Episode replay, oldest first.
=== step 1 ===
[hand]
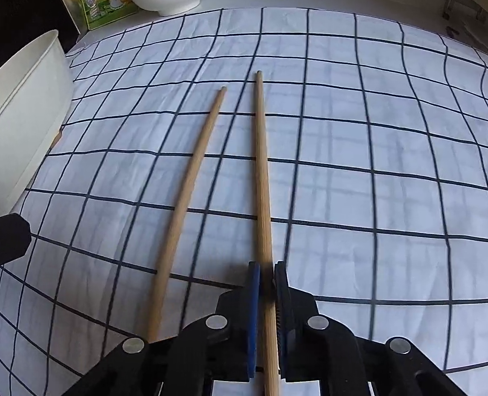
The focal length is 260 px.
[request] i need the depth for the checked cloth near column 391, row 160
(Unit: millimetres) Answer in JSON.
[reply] {"estimate_mm": 145}
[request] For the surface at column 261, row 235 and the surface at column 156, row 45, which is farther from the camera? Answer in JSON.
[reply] {"estimate": "surface at column 156, row 45"}
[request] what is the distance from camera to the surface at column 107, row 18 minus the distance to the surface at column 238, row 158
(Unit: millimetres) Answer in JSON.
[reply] {"estimate_mm": 202}
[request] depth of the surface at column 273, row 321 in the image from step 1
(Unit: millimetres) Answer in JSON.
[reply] {"estimate_mm": 113}
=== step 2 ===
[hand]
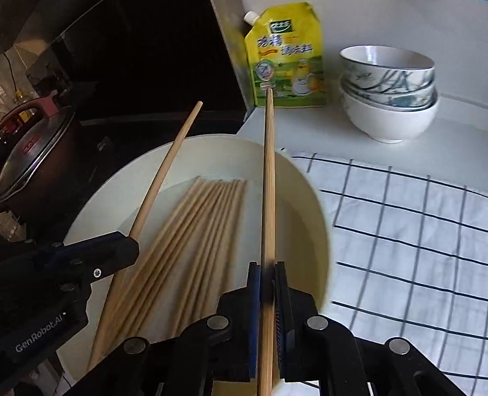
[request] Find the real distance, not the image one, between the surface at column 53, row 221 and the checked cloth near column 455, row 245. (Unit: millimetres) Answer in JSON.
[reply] {"estimate_mm": 509}
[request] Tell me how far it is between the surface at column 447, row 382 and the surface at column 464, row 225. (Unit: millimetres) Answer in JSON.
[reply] {"estimate_mm": 243}
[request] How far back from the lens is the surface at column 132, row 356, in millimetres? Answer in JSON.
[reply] {"estimate_mm": 62}
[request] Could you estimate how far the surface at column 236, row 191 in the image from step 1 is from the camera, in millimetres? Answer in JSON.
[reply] {"estimate_mm": 150}
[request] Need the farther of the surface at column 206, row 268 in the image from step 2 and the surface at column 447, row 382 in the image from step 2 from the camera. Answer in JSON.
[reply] {"estimate": "surface at column 206, row 268 in the image from step 2"}
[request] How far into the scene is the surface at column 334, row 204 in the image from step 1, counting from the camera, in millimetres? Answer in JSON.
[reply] {"estimate_mm": 137}
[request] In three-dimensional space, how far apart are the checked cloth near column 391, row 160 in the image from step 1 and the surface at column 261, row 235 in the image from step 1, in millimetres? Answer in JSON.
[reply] {"estimate_mm": 95}
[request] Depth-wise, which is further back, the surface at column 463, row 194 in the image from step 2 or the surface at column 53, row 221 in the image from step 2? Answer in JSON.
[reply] {"estimate": "surface at column 53, row 221 in the image from step 2"}
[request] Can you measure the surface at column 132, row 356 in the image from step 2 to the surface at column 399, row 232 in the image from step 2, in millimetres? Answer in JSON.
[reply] {"estimate_mm": 254}
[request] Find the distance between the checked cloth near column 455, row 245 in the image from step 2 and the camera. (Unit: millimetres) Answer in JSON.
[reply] {"estimate_mm": 199}
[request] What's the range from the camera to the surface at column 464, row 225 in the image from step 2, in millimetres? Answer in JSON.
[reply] {"estimate_mm": 204}
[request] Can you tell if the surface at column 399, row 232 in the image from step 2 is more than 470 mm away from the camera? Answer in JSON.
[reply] {"estimate": false}
